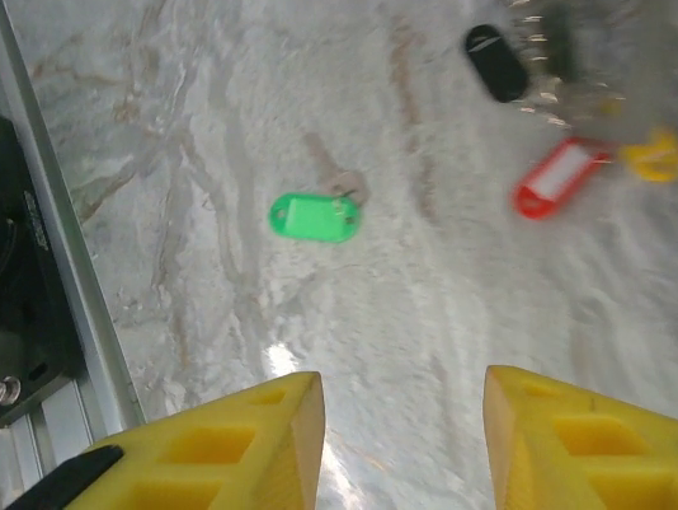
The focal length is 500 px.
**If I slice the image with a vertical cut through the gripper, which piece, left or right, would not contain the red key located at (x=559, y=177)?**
left

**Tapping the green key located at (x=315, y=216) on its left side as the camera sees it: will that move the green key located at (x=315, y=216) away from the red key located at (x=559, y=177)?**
no

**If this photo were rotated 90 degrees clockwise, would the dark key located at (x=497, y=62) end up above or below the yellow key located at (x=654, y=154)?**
above

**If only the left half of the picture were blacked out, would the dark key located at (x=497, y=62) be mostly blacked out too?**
no

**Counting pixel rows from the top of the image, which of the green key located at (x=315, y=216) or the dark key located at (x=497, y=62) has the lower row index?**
the dark key

